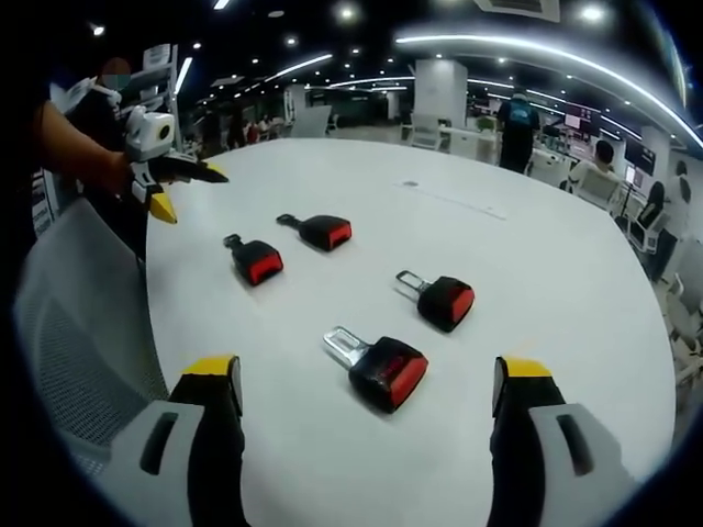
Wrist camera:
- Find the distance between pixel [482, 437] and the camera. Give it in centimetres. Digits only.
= 12.0
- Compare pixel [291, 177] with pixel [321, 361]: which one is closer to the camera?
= pixel [321, 361]
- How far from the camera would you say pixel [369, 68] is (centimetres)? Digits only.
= 398.4
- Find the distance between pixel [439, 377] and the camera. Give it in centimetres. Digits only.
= 17.2
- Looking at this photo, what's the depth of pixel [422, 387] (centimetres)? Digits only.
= 16.6
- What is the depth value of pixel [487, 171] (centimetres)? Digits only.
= 71.9
